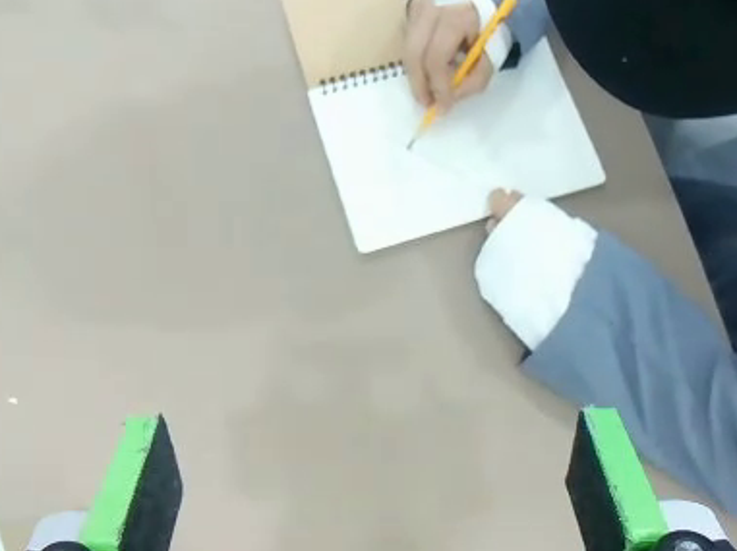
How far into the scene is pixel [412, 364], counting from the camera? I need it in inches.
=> It's roughly 19.8 in from the lens.
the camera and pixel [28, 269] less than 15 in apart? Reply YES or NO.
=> NO.
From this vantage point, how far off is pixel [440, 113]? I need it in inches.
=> Estimated at 20.4 in.
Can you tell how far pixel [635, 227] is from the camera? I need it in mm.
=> It's about 536 mm away.
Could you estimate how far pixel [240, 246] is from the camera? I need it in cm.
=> The camera is 51.9 cm from pixel [240, 246].
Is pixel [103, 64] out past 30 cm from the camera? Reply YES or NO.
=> YES.
